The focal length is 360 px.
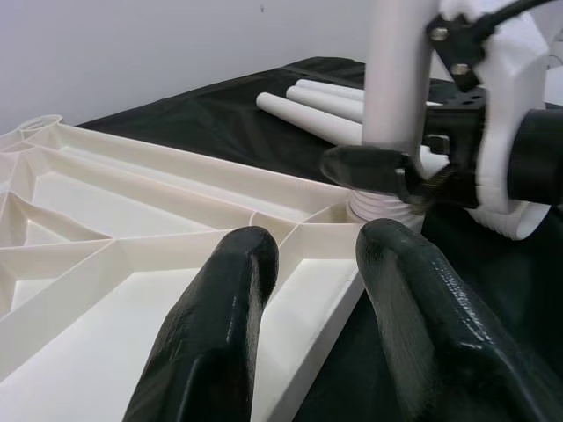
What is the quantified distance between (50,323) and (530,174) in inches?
10.02

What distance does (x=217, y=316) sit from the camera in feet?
0.199

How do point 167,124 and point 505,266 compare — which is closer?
point 505,266

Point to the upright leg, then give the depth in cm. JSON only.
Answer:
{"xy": [400, 71], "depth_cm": 18.0}

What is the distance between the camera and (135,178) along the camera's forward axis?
0.979ft

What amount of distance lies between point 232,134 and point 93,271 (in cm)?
25.7

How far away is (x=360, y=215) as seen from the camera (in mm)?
223

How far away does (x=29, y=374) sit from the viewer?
17.2 cm

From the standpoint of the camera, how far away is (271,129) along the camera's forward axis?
16.79 inches

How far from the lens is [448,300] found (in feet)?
0.201

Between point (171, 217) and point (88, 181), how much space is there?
13.0 centimetres

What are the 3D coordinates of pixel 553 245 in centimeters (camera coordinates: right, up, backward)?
(17.3, -1.9, -22.4)

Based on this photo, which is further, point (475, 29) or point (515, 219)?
point (515, 219)

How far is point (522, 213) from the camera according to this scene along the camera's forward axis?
0.726 feet

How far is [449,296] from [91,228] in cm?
26.6

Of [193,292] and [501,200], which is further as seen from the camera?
[501,200]

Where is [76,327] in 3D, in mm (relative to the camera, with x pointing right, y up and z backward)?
(-116, -62, -192)

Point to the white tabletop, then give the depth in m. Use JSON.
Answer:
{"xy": [115, 291], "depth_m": 0.214}

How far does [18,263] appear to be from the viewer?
21.6 cm
